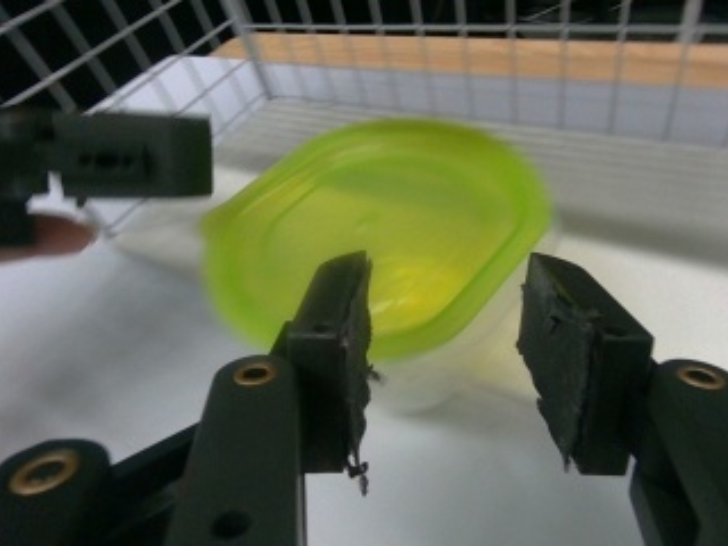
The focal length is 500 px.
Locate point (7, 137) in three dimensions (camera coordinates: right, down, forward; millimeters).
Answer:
(-87, -33, 127)

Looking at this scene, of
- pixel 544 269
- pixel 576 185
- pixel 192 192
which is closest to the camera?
pixel 544 269

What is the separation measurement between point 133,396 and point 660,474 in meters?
0.222

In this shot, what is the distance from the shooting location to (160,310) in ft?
0.868

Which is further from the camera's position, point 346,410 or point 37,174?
point 37,174

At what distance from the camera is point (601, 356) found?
0.231 feet

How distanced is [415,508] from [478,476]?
2.4cm

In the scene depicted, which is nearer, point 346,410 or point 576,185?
point 346,410

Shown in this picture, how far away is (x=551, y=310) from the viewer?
87mm

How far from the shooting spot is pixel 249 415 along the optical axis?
0.063m

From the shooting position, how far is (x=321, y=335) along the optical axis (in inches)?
2.90

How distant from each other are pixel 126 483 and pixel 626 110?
28.1cm

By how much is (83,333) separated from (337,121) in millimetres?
191

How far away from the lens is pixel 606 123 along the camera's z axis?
9.87 inches

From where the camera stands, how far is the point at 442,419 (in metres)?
0.184

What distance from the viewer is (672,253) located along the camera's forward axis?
0.614 ft

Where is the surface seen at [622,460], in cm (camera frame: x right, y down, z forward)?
(4.1, 3.0, 7.6)

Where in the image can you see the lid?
[394,214]
